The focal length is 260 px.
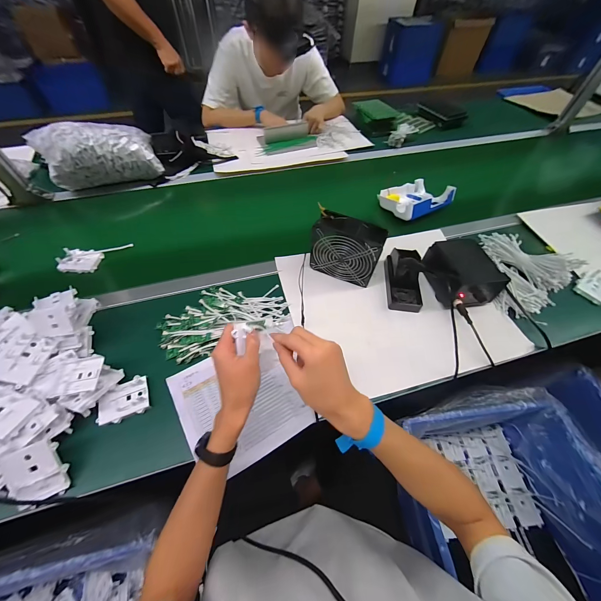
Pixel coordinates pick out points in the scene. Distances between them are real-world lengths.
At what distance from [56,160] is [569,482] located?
1486 millimetres

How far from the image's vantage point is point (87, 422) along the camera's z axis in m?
0.453

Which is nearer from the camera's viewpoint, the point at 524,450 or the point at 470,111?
the point at 524,450

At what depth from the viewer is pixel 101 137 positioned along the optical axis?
737 mm

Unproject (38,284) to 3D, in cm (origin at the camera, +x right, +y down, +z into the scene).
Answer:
(-69.0, -4.2, 69.1)

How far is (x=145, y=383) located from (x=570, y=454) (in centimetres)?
91.7

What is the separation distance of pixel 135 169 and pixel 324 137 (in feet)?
2.153

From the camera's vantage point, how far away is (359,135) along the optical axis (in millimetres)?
1029

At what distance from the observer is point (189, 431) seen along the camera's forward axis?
0.453 m

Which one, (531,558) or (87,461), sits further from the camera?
(87,461)

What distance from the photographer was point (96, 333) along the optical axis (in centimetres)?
53.4

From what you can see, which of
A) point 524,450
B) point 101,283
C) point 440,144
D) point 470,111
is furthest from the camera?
point 470,111

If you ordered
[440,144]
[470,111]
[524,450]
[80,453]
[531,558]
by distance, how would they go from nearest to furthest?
1. [531,558]
2. [80,453]
3. [524,450]
4. [440,144]
5. [470,111]

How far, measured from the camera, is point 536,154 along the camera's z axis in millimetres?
1142

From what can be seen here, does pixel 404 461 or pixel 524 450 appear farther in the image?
pixel 524 450

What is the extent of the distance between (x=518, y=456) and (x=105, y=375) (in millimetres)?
1010

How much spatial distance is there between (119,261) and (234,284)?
1.764 ft

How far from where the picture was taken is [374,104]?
1.042 meters

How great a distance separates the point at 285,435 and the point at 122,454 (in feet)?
1.009

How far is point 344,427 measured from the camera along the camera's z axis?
0.328 meters

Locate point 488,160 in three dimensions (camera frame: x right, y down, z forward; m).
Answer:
(0.851, -0.636, 1.196)

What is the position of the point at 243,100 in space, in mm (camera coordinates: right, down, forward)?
(-236, -821, 1074)

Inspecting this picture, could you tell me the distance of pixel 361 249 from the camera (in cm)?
54.5
